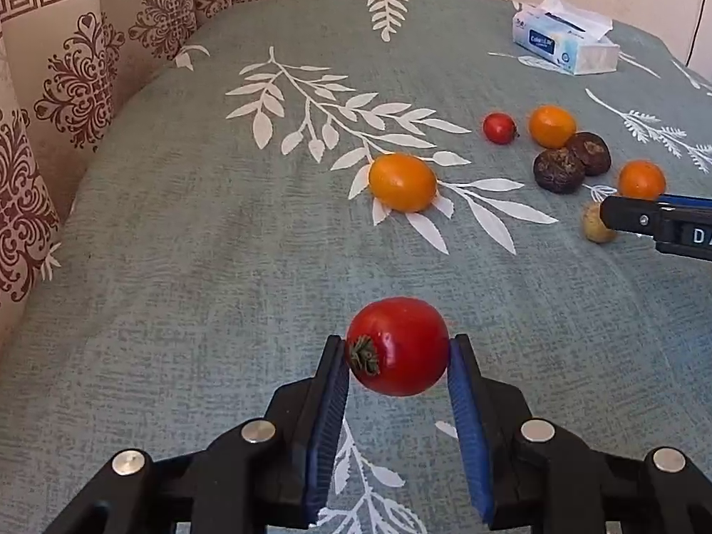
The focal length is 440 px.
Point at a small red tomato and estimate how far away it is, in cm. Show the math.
Location: (395, 339)
Opposite edges: (346, 346), (448, 346)
Size in the image = 448 - 346 = 102 px
Actual size ~ 2.8 cm
Depth = focal length * actual size / size in the image = 440 * 2.8 / 102 = 12.1 cm
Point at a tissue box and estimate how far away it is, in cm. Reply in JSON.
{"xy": [546, 33], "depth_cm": 50.2}
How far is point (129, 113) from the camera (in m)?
0.346
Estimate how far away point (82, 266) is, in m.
0.212
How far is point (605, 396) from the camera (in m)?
0.193
